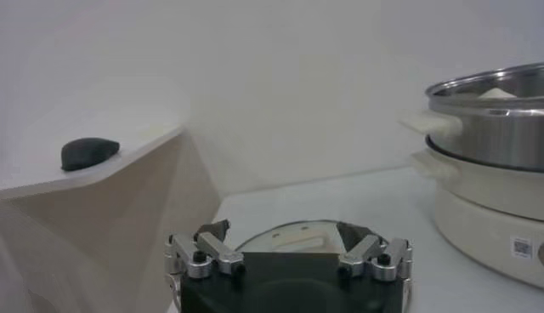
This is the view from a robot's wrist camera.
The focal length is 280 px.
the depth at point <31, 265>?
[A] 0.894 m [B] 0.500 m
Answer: A
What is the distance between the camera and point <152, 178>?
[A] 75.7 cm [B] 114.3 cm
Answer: A
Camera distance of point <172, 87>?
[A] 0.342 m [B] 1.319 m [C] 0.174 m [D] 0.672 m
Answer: D
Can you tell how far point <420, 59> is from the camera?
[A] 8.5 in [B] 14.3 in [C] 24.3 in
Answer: C
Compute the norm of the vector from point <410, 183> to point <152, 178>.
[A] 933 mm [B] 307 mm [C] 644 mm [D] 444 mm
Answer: C
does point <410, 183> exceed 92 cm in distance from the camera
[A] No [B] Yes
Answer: A
